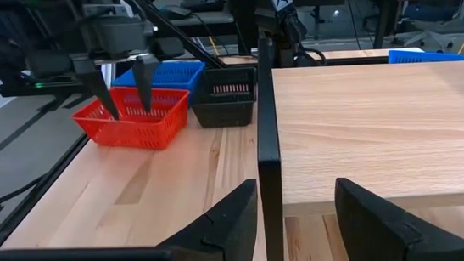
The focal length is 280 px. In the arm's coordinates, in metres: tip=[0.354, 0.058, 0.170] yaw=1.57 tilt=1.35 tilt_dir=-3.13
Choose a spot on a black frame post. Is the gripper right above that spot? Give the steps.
Black frame post: at (268, 159)
Where the gripper would land: (299, 249)
Gap right in the picture ≈ -0.014 m
Gap up in the picture ≈ 0.025 m
Picture right, in the arm's axes = (cos(yaw), sin(yaw)) = (cos(1.57), sin(1.57)) = (0.001, 1.000)
Picture up, in the arm's axes = (-sin(yaw), cos(yaw)) = (-1.000, 0.001)
Move = gap right × picture right + gap up × picture up = -0.014 × (0.001, 1.000) + 0.025 × (-1.000, 0.001) = (-0.025, -0.014) m
New position = tip + move = (0.354, 0.058) + (-0.025, -0.014) = (0.329, 0.044) m
Length of the move = √((-0.025)² + (-0.014)²) = 0.029 m
Lined up (within 0.02 m)? 0.029 ≥ 0.02, so no
